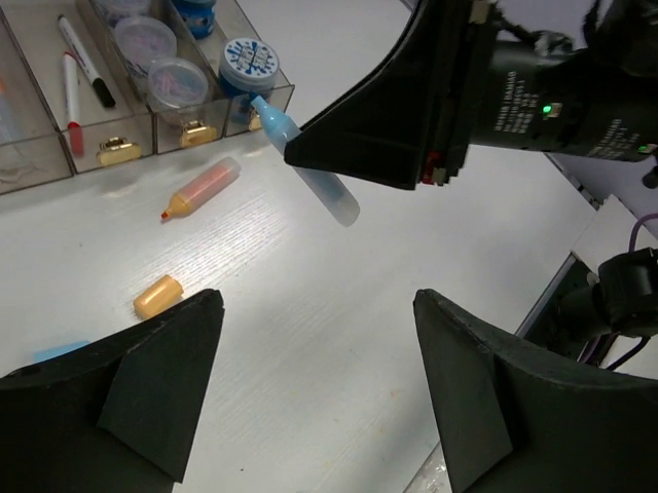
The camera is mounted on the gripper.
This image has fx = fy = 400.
Which side of the orange marker at (202, 188) would you tap to send it toward the middle of the picture, left or right?
=> Left
To line the orange marker at (202, 188) up horizontally with the uncapped blue marker at (308, 173) in the image, which way should it not slide, left or right?
=> Left
